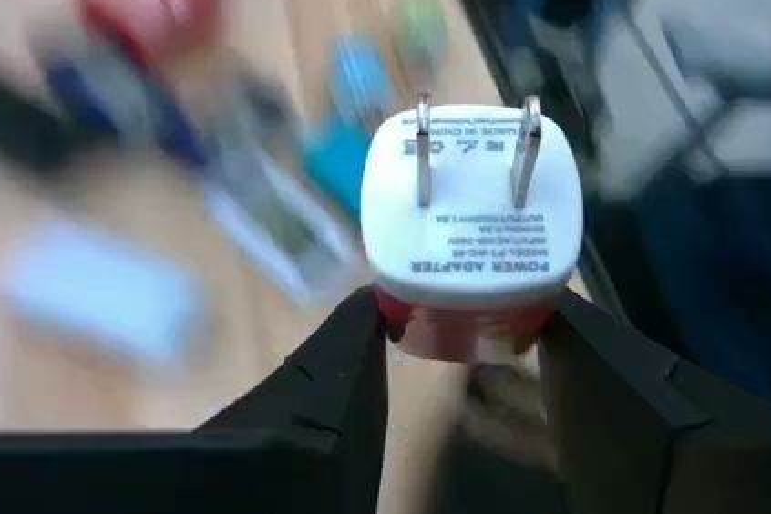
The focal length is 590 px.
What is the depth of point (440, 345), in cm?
9.2
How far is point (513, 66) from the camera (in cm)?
41.8
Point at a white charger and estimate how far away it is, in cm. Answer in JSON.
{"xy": [471, 195], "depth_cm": 8.1}
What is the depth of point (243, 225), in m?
0.255
